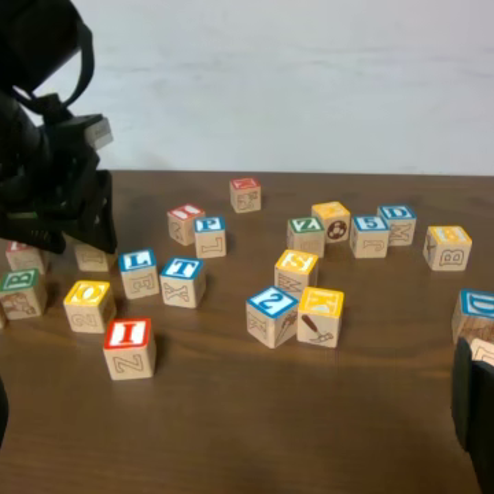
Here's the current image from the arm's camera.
The J-marked block at pixel [272, 308] is approximately 4 cm in width.
In this image, the depth of the J-marked block at pixel [272, 308] is roughly 32 cm.
